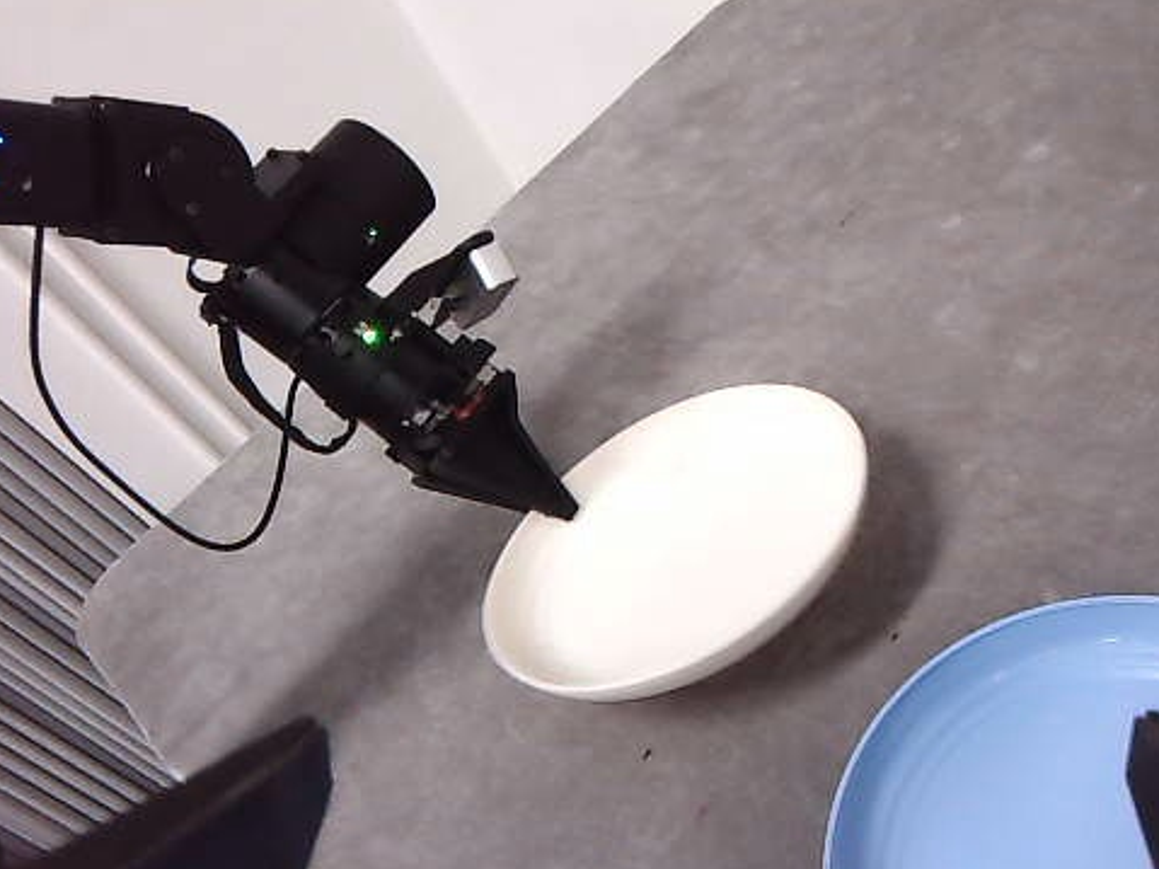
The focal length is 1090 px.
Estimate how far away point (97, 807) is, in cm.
146.2
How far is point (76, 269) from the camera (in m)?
1.236
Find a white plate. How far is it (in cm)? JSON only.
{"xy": [717, 516], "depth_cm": 52.8}
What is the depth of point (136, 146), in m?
0.442
